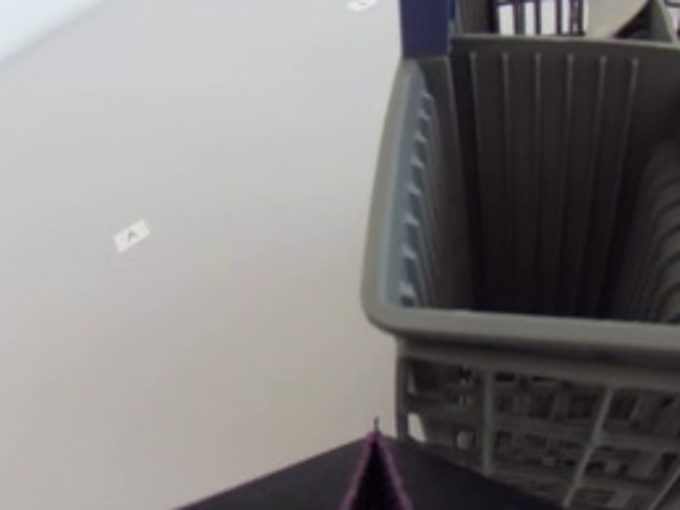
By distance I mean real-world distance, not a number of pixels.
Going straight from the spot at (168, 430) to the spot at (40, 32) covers 49.9 cm.
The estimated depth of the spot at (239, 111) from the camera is 33.6 cm.
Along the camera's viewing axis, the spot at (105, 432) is 21.5 cm out.
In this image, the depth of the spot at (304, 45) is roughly 37.2 cm.
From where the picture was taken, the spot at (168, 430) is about 21.1 cm away.
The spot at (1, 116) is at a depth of 42.8 cm.
